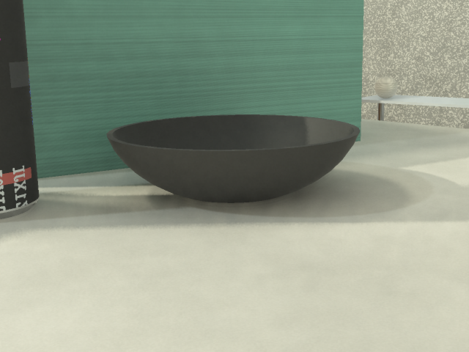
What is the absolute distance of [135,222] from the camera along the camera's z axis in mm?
295

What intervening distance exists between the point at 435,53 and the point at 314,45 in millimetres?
2426

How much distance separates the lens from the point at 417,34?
2.764 meters

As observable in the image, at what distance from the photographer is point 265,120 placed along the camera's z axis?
40.6 centimetres

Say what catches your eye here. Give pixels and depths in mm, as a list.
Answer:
- bowl (233, 166): 288 mm

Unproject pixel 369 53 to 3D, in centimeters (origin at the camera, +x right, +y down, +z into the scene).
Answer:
(60.8, -55.2, 292.0)

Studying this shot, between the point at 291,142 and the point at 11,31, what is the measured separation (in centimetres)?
17.4

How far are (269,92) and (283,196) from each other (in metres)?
0.142

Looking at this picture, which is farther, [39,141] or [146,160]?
[39,141]

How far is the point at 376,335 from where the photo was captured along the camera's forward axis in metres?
0.180

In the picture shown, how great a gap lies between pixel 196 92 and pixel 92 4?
8.7cm

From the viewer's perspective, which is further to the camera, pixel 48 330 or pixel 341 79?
pixel 341 79

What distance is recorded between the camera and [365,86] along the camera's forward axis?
2.963 meters

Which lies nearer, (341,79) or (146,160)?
(146,160)

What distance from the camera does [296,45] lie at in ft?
1.521

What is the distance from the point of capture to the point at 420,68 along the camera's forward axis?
278.1cm

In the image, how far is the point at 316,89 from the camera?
479mm

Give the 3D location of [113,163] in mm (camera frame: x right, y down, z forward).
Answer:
(-77, -8, 413)
